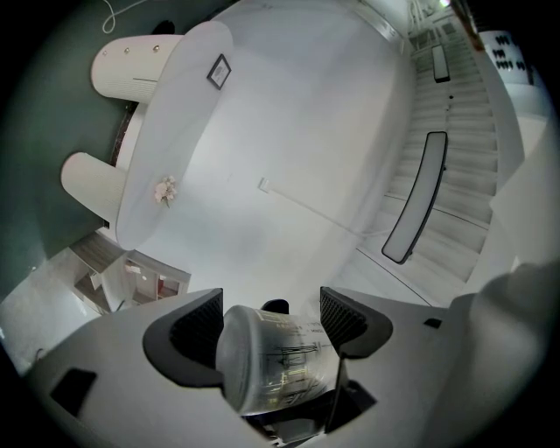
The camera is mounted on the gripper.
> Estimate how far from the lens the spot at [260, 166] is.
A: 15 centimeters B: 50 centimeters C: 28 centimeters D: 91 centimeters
D
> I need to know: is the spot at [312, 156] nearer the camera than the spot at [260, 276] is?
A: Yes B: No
A
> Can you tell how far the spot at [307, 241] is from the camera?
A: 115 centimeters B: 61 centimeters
A
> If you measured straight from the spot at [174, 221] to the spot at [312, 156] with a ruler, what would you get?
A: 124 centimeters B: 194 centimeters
A
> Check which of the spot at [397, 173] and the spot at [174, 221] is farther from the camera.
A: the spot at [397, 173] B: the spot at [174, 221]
A
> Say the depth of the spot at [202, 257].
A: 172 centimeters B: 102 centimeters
B
